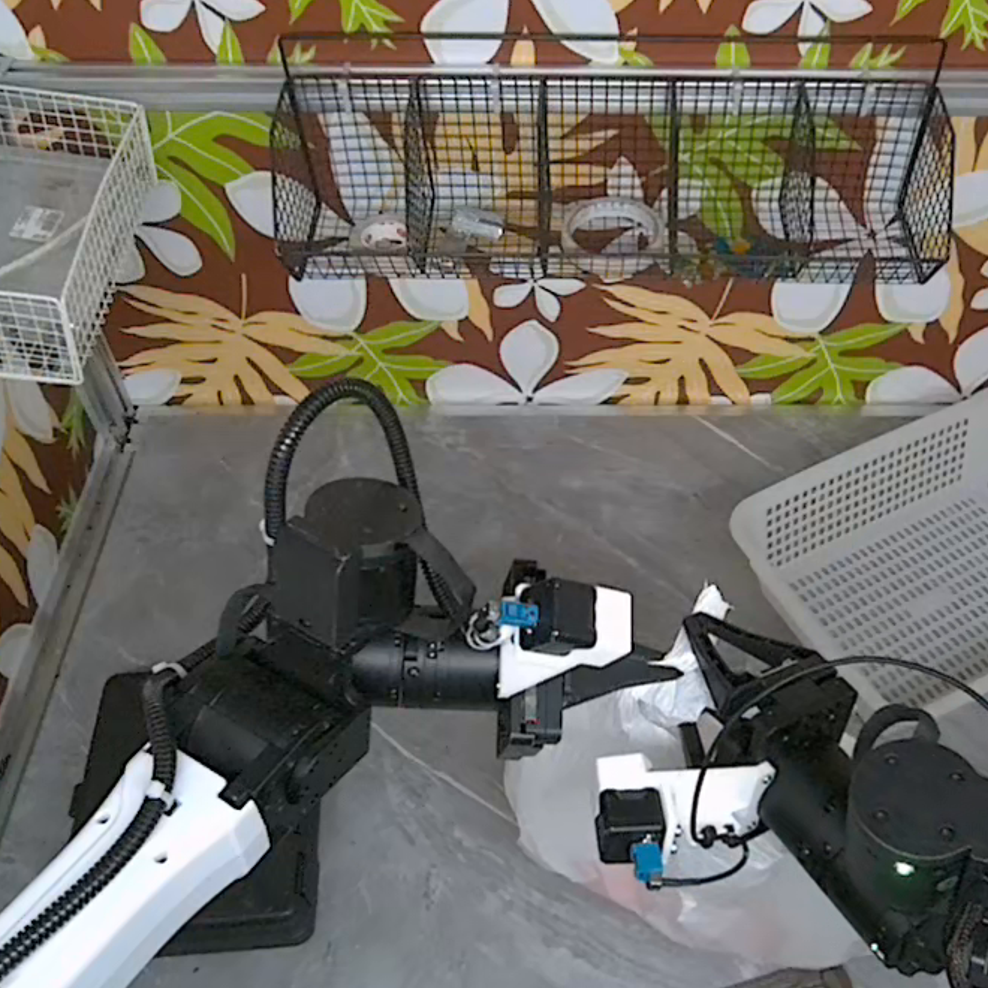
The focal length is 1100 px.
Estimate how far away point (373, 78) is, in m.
0.924
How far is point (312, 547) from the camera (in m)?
0.512
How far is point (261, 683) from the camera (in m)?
0.534
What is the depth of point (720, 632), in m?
0.621
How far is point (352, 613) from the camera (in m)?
0.532
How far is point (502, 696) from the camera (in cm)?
58.3
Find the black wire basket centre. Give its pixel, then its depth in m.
(473, 154), 1.009 m
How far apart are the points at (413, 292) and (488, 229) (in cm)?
18.8
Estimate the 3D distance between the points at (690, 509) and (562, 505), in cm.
13.5
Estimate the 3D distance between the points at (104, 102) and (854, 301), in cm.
73.6
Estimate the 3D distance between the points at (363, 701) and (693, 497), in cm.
65.7
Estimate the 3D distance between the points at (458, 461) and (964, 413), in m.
0.527
